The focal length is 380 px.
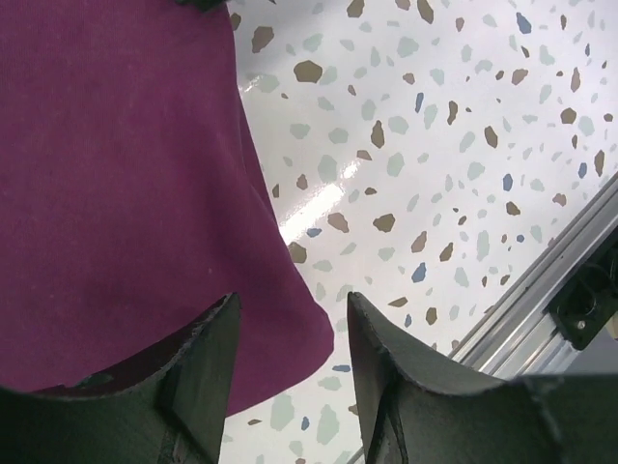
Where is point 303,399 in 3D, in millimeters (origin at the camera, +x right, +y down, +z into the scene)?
(-9, 130, 298)

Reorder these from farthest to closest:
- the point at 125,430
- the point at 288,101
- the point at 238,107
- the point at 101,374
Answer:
1. the point at 288,101
2. the point at 238,107
3. the point at 101,374
4. the point at 125,430

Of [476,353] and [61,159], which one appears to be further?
[476,353]

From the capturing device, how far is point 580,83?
1.191 ft

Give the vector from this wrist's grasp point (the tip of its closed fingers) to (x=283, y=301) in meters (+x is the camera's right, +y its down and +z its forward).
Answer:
(-0.012, 0.017, 0.087)

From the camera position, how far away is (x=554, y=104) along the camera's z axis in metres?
0.354

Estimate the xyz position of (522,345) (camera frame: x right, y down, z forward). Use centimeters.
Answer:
(21.0, 11.2, 37.7)

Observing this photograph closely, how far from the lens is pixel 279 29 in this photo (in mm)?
256

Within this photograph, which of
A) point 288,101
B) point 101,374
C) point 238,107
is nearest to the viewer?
point 101,374

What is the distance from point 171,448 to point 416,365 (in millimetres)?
51

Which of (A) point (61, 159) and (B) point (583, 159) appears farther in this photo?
(B) point (583, 159)

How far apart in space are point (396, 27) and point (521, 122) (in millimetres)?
150

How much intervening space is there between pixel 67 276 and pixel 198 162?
0.293ft

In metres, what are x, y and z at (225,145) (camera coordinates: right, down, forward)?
(-0.050, -0.050, 0.210)

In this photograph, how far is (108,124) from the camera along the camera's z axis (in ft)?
0.626

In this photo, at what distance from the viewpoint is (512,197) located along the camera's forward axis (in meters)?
0.350

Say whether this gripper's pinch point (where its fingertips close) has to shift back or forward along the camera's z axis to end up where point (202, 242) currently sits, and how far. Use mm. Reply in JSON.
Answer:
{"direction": "forward", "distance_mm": 68}

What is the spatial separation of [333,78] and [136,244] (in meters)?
0.177

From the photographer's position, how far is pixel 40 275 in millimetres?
186

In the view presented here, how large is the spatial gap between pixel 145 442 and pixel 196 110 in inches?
7.00

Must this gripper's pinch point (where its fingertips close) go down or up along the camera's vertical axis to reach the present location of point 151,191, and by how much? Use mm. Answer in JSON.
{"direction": "up", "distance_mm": 48}

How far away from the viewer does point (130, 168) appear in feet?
0.645

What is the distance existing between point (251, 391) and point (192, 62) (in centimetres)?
19.3

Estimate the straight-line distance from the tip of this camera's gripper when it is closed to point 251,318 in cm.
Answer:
9.3

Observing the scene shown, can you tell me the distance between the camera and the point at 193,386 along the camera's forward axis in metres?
0.086

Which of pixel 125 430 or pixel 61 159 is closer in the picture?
pixel 125 430

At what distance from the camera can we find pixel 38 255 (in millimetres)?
185
